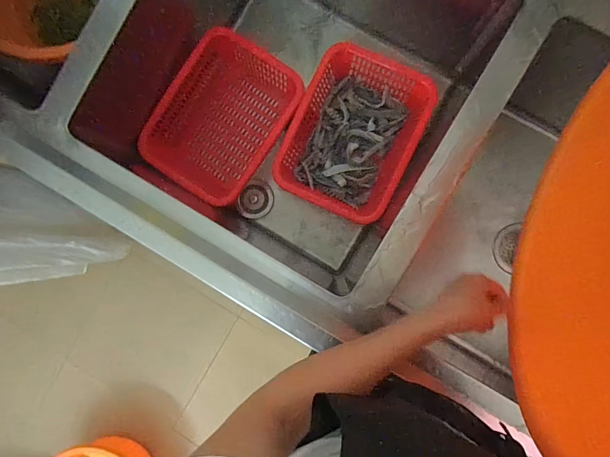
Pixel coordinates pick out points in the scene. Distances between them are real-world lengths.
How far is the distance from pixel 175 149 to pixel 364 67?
418 millimetres

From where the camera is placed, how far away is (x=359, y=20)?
74.7 cm

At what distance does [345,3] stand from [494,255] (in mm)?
624

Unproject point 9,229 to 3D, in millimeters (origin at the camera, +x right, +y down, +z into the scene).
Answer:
(-631, 3, 737)

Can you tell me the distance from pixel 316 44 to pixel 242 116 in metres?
0.24

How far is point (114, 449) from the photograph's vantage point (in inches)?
51.05

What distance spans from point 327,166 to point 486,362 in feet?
1.70

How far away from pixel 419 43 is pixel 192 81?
19.09 inches

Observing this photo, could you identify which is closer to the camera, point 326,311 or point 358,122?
point 326,311

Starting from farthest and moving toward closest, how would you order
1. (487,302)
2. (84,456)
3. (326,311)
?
(84,456)
(326,311)
(487,302)

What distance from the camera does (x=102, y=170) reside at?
0.51 m

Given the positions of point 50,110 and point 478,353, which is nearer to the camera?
point 50,110

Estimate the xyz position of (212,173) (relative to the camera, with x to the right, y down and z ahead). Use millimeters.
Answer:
(-205, -123, 766)

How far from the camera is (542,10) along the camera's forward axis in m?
0.49

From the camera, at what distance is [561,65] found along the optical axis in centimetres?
64.3

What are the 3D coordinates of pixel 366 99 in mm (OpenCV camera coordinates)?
(128, -268, 715)

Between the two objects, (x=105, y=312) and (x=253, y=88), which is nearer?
(x=253, y=88)

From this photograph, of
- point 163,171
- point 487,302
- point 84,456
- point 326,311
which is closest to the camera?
point 487,302

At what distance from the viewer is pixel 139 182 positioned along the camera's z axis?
20.15 inches

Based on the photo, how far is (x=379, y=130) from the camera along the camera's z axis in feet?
2.37

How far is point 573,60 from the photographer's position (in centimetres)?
62.7

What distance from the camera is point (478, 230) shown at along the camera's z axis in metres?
0.75

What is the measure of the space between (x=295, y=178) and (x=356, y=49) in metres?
0.28
